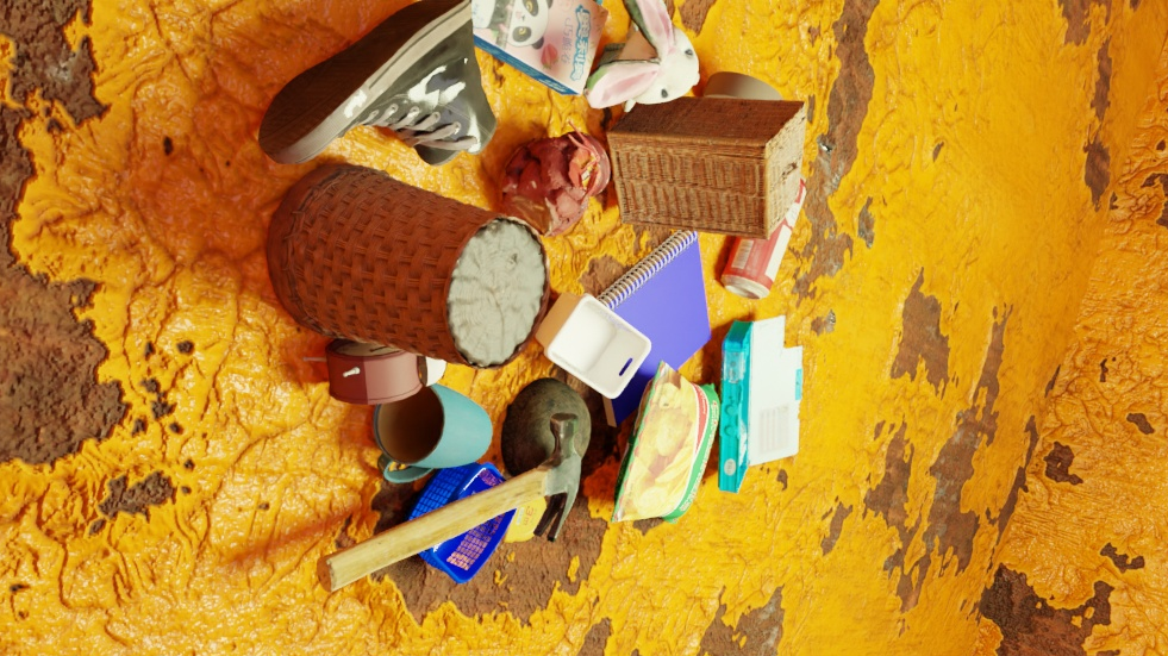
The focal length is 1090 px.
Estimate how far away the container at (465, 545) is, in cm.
112.9
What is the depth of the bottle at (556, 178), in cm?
108.9
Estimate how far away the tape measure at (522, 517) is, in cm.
123.0
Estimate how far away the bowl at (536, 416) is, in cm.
122.2
